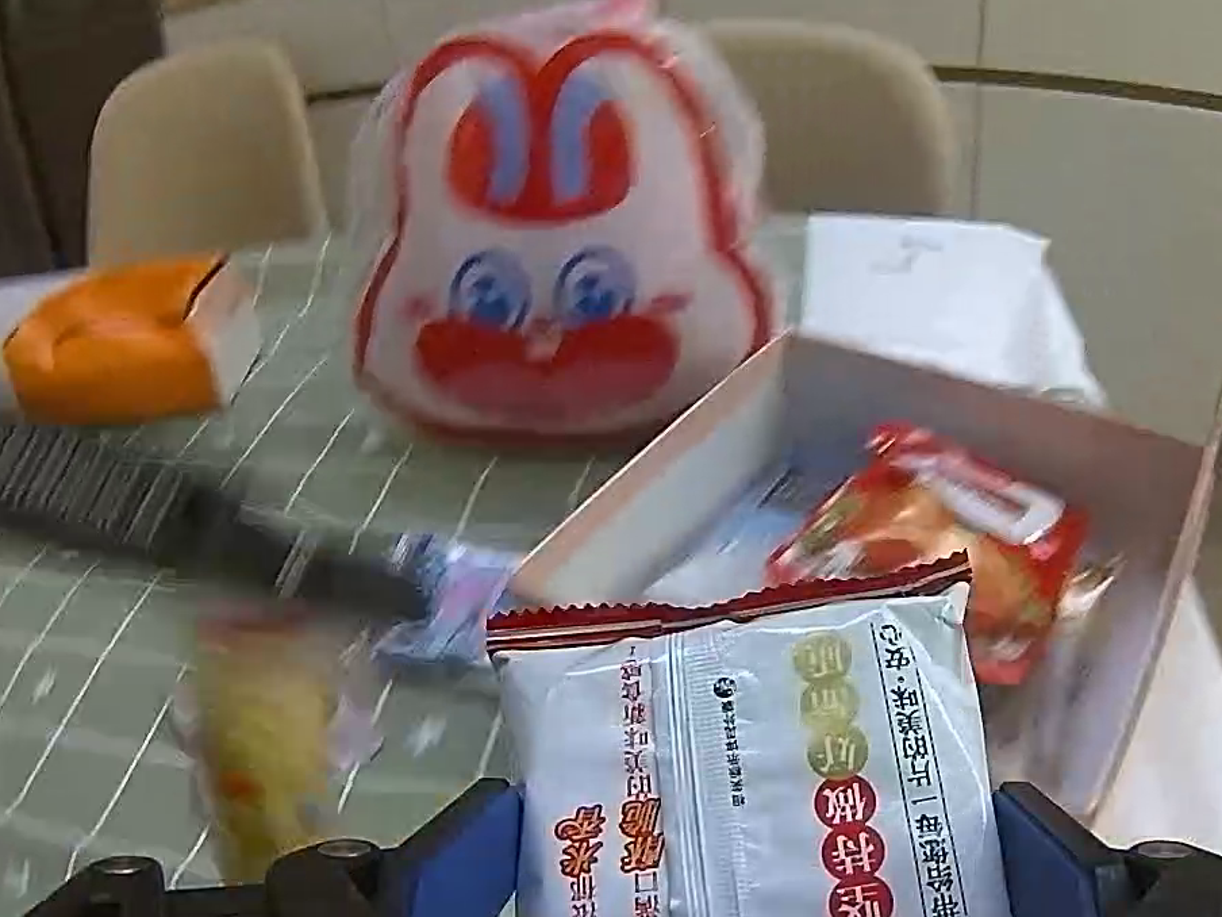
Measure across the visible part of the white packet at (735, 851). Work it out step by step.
Actual size ≈ 6.4 cm
Edges: (518, 878), (994, 820)
Size in pixels = √((994 - 518)² + (878 - 820)²) = 480 px
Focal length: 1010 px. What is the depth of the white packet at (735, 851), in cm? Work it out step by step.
Distance from the camera = focal length × actual size / size in pixels = 1010 × 6.4 / 480 = 13.5 cm
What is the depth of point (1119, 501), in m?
0.401
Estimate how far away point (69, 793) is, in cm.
32.9
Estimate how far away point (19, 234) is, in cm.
150.4
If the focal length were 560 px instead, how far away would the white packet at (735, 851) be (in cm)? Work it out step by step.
Distance from the camera = focal length × actual size / size in pixels = 560 × 6.4 / 480 = 7.5 cm
